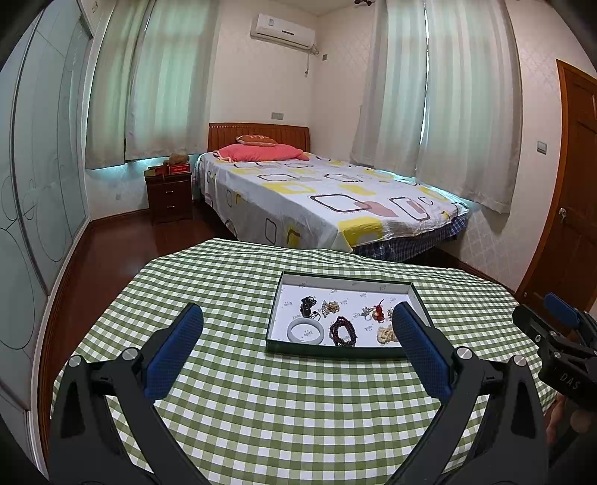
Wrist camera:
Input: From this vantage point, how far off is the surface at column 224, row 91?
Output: 81.8 inches
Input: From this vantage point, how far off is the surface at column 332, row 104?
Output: 95.9 inches
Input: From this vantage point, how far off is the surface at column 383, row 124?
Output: 72.6 inches
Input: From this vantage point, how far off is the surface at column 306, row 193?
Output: 41.2 inches
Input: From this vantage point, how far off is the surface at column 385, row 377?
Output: 12.7 inches
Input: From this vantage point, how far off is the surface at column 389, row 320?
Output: 17.7 inches
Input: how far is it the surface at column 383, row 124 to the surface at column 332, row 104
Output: 35.9 inches
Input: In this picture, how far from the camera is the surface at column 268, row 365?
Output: 13.3 inches
